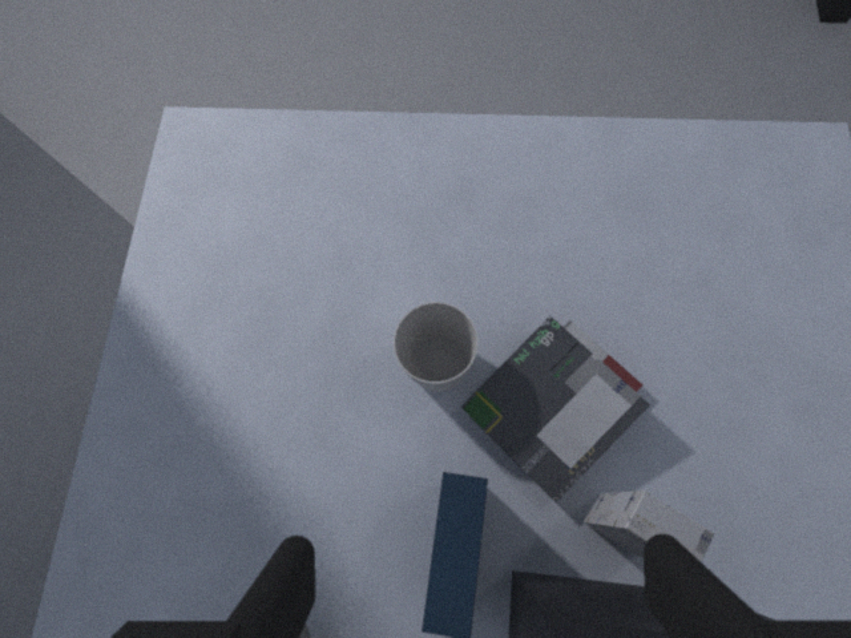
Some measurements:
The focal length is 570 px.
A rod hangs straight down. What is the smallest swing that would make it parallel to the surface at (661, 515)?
around 90 degrees
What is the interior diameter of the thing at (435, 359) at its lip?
around 5.8 centimetres
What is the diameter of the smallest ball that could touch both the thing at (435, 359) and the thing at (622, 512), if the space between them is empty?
around 12.7 centimetres
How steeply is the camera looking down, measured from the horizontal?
around 72 degrees
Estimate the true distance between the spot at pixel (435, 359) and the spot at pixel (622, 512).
around 18.6 centimetres
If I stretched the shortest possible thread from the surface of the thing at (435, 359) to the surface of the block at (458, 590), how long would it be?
around 6.0 centimetres
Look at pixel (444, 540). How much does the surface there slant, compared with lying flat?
around 0 degrees
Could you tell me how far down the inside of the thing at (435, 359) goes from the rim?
around 6.4 centimetres
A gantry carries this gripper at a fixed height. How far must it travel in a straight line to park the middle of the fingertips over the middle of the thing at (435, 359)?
around 12.9 centimetres
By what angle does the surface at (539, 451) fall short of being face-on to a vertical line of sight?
around 10 degrees
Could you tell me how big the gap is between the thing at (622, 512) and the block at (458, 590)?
around 7.6 centimetres
